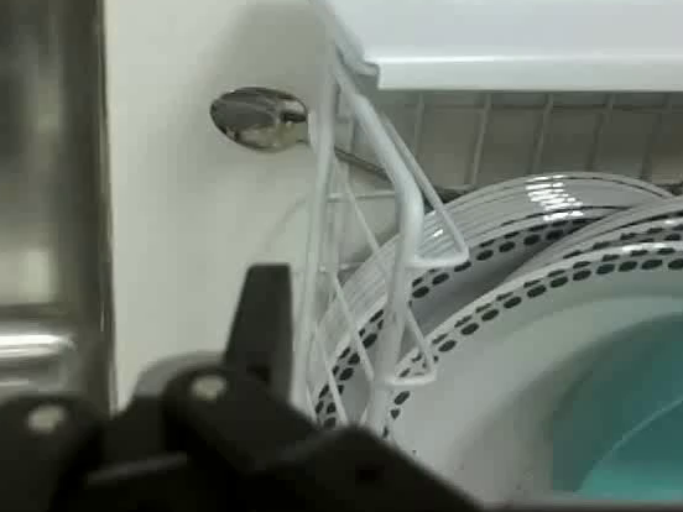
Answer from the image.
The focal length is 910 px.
Please tell me the depth of the surface at (x=543, y=106) as seen from the camera. Use a full sentence.
In camera coordinates, the surface at (x=543, y=106) has a depth of 45.9 centimetres.
What's the camera's distance to the surface at (x=674, y=71)? Use a full sentence.
The surface at (x=674, y=71) lies at roughly 30.2 centimetres from the camera.
The surface at (x=302, y=365) is how far from the camera? Use a full sentence.
Relative to the camera, the surface at (x=302, y=365) sits at a depth of 48.3 centimetres.
What distance separates the surface at (x=380, y=234) from the surface at (x=244, y=42)? Use a full sentence.
In the real scene, the surface at (x=380, y=234) and the surface at (x=244, y=42) are separated by 13.1 centimetres, point to point.
Quick one: depth of the surface at (x=201, y=82)? Use a full sentence.
The image puts the surface at (x=201, y=82) at a depth of 41.2 centimetres.
Need the farther of the surface at (x=380, y=234) and the surface at (x=460, y=30) from the camera. Use a full sentence.
Between the surface at (x=380, y=234) and the surface at (x=460, y=30), the one lying at greater depth is the surface at (x=380, y=234).
Depth estimate for the surface at (x=244, y=42), please. Use a full sentence.
The range from the camera to the surface at (x=244, y=42) is 40.5 centimetres.
